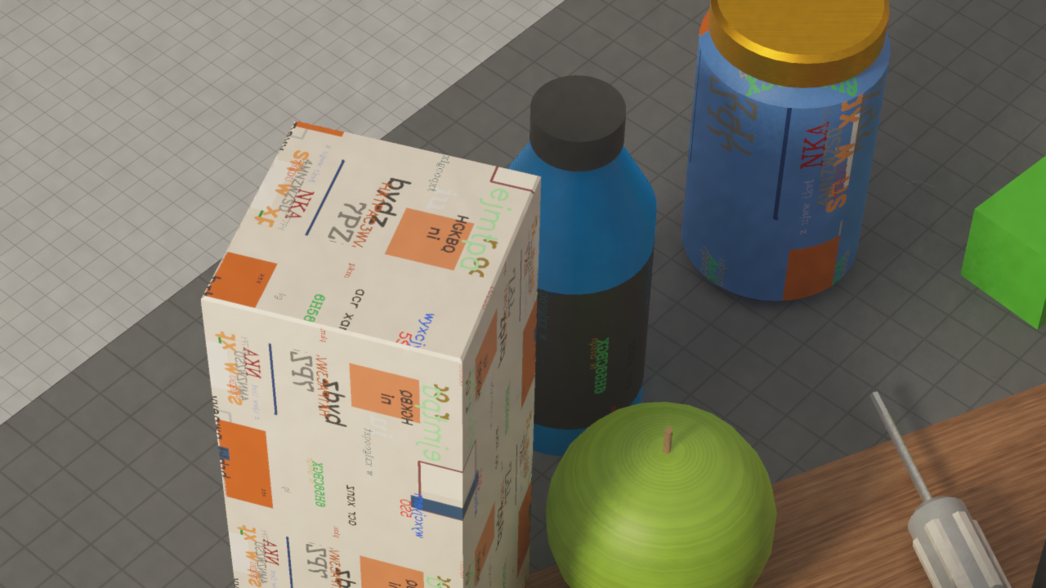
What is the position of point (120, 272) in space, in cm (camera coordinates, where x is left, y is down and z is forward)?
(29.3, -1.6, 182.5)

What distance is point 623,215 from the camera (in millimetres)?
795

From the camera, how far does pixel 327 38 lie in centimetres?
199.6

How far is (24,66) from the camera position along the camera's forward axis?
1.969 metres

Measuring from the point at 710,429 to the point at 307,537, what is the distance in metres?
0.142

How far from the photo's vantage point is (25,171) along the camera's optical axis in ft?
6.208

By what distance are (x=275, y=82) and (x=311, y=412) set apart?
4.273 ft

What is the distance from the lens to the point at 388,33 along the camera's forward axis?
200.2 cm

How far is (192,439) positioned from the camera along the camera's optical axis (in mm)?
871

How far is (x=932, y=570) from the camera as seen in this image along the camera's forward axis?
82.2 centimetres

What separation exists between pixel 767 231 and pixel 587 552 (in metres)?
0.159

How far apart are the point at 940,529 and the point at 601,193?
0.526 feet

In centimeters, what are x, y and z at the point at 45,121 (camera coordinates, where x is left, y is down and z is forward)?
(36.8, -13.3, 192.8)

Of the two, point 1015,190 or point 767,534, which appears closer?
point 767,534

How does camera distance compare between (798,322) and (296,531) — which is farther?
(798,322)

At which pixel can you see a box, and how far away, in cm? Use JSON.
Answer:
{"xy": [377, 368], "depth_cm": 65.8}

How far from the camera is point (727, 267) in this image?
90.5 centimetres

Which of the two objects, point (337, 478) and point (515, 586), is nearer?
point (337, 478)
